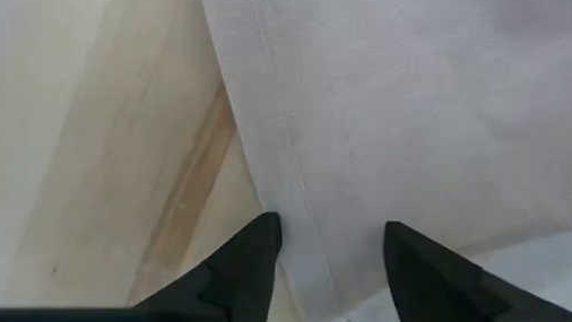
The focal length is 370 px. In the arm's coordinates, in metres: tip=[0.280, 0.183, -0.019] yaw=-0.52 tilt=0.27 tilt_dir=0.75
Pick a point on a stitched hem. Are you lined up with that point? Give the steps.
Stitched hem: at (295, 246)
Going straight down, the gripper lands at: (331, 231)
Offset right in the picture: about -0.011 m
Offset up in the picture: about -0.001 m
Picture right, in the arm's axes = (cos(yaw), sin(yaw)) = (cos(-0.52), sin(-0.52)) = (0.868, -0.497)
Picture up, in the arm's axes = (-sin(yaw), cos(yaw)) = (0.497, 0.868)
Move = offset right * picture right + offset up * picture up = -0.011 * (0.868, -0.497) + (-0.001) * (0.497, 0.868) = (-0.010, 0.005) m
New position = tip + move = (0.280, 0.183) + (-0.010, 0.005) = (0.270, 0.188) m
Length of the move = sqrt((-0.010)^2 + 0.005^2) = 0.011 m
Lined up (within 0.02 m)? 0.011 < 0.02, so yes
